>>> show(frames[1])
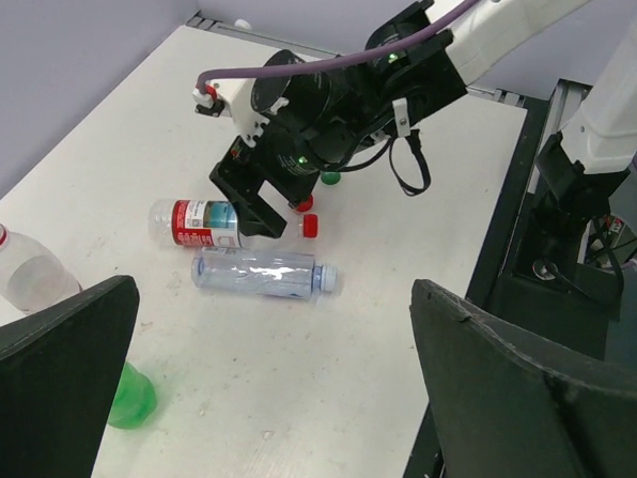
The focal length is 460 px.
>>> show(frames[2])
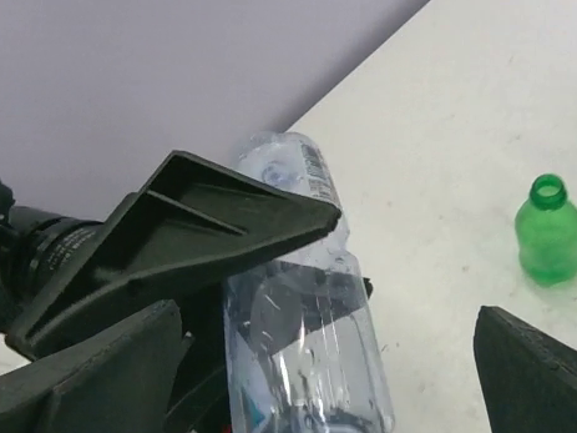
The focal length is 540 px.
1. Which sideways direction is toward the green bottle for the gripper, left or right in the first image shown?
left
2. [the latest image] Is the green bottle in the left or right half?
right
